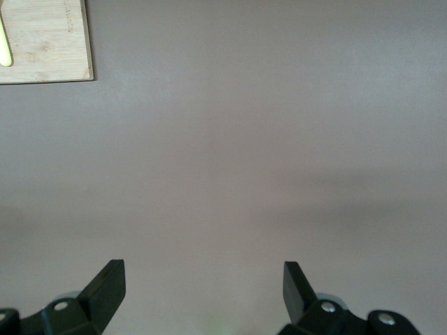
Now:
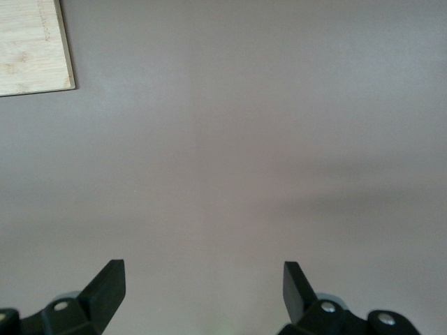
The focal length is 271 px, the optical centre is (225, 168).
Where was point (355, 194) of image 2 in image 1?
[360, 197]
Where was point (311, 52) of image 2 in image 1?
[325, 57]
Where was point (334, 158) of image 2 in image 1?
[342, 161]
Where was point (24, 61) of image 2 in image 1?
[45, 50]
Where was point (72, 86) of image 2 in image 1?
[91, 78]
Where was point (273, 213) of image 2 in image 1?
[280, 211]
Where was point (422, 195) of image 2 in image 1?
[425, 201]
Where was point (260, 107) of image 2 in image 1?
[272, 108]
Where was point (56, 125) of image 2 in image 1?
[72, 114]
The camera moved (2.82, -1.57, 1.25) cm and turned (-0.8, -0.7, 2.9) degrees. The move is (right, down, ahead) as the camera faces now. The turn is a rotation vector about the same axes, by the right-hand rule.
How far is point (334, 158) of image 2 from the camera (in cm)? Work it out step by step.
Same point in image 1: (342, 161)
Lens distortion: small
With the camera's turn undone = (342, 161) rotated by (0.8, 0.7, -2.9) degrees = (345, 151)
Disparity in x = 345 - 334 = 11 px
Pixels from centre = 345 - 225 = 120 px
Depth = (focal length * move right - pixels from centre * move ahead) / disparity = (271 * 2.82 - 120 * 1.25) / 11 = (764.22 - 150) / 11 = 614.22 / 11 = 55.8 cm
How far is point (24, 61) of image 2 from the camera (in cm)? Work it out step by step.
Same point in image 1: (45, 50)
Lens distortion: small
With the camera's turn undone = (45, 50) rotated by (0.8, 0.7, -2.9) degrees = (43, 56)
Disparity in x = 43 - 24 = 19 px
Pixels from centre = 43 - 225 = -182 px
Depth = (focal length * move right - pixels from centre * move ahead) / disparity = (271 * 2.82 - (-182) * 1.25) / 19 = (764.22 - (-227.5)) / 19 = 991.72 / 19 = 52.2 cm
